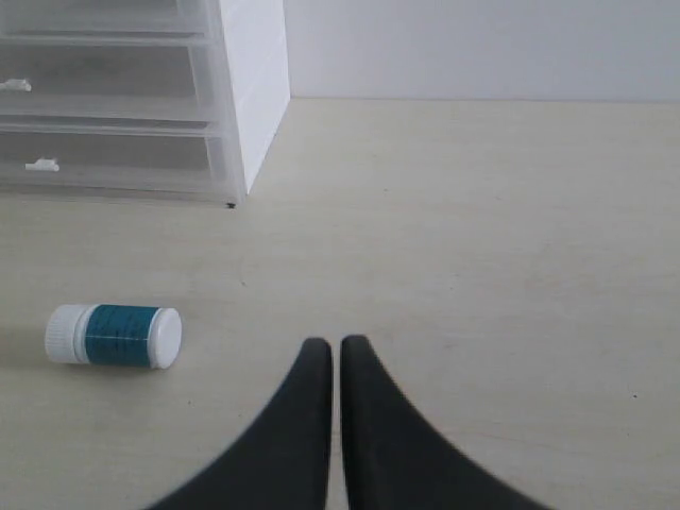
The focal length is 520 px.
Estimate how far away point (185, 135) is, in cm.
44.8
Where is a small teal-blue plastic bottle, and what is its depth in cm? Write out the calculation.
Position in the image: (113, 337)
Edges: (111, 365), (115, 305)
Span in the image = √((115 - 111)² + (365 - 305)²) = 60 px
True span ≈ 3.6 cm
Distance from the camera = focal length · true span / span in the image = 520 · 3.6 / 60 = 31.2 cm
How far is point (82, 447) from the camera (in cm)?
28.7
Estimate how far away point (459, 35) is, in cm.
59.7
